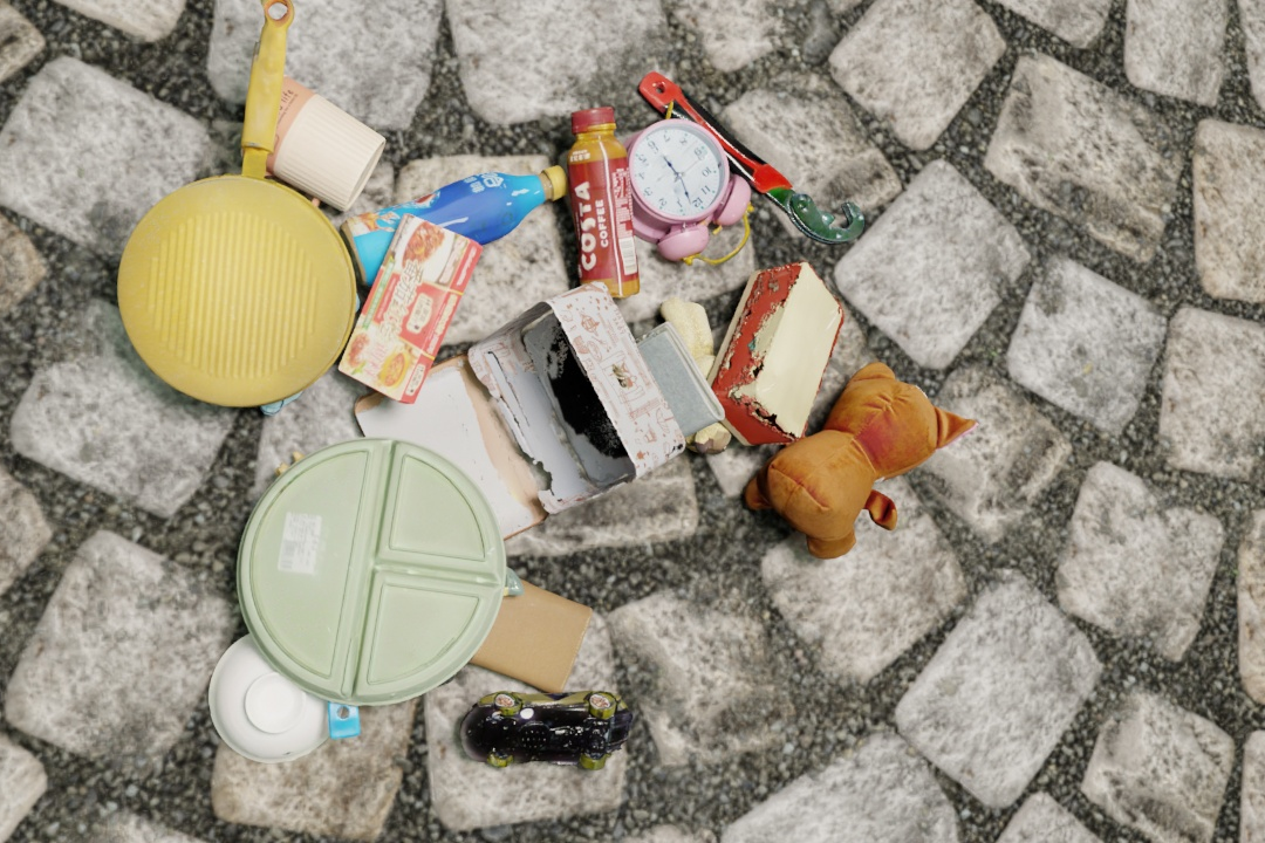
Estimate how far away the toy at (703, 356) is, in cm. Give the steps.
Opposite edges: (677, 297), (711, 454)
True span ~ 15.6 cm
Apparent span = sqrt((711 - 677)**2 + (454 - 297)**2) = 161 px
Focal length ~ 1070 px
Distance from the camera = focal length * true span / apparent span = 1070 * 15.6 / 161 = 103.7 cm
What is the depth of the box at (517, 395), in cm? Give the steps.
Opposite edges: (364, 435), (613, 301)
True span ~ 25.7 cm
Apparent span = sqrt((613 - 364)**2 + (435 - 301)**2) = 283 px
Distance from the camera = focal length * true span / apparent span = 1070 * 25.7 / 283 = 97.2 cm
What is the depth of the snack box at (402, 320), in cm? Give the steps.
Opposite edges: (444, 228), (374, 390)
True span ~ 15.4 cm
Apparent span = sqrt((444 - 374)**2 + (390 - 228)**2) = 176 px
Distance from the camera = focal length * true span / apparent span = 1070 * 15.4 / 176 = 93.6 cm
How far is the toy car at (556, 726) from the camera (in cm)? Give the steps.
Opposite edges: (458, 730), (631, 730)
True span ~ 15.5 cm
Apparent span = 631 - 458 = 173 px
Distance from the camera = focal length * true span / apparent span = 1070 * 15.5 / 173 = 95.9 cm
